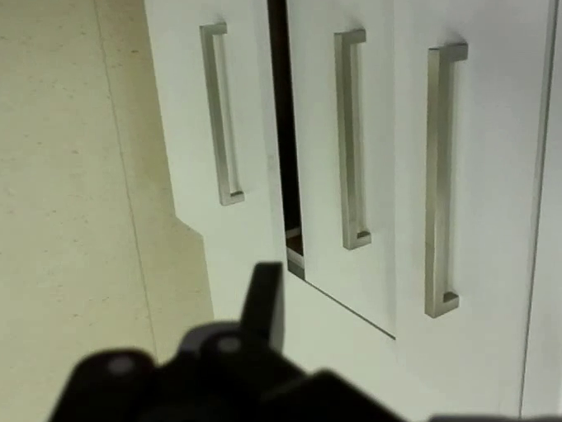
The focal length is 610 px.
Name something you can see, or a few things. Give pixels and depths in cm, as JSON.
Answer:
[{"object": "bar handle", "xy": [438, 182], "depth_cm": 49.6}]

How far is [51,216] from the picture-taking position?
1158 mm

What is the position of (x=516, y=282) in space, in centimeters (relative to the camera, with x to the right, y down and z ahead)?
(19.4, 5.9, 48.4)

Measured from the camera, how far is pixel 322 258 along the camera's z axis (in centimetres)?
78.9

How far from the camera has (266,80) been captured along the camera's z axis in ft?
2.554

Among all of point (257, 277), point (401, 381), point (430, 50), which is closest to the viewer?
point (257, 277)

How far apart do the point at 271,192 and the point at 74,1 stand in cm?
54.3

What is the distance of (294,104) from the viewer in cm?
77.2

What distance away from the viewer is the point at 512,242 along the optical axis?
0.476 meters

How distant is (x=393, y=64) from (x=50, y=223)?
0.799 metres

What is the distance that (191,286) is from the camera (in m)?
1.364

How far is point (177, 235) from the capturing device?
130.9 centimetres

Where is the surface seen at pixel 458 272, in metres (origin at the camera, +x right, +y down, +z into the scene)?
(0.162, 0.056, 0.541)

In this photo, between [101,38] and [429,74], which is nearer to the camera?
[429,74]

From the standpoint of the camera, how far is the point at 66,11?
107.9cm

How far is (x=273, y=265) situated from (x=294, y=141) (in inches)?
26.10

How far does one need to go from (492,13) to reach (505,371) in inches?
11.91

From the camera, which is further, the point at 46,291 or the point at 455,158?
the point at 46,291
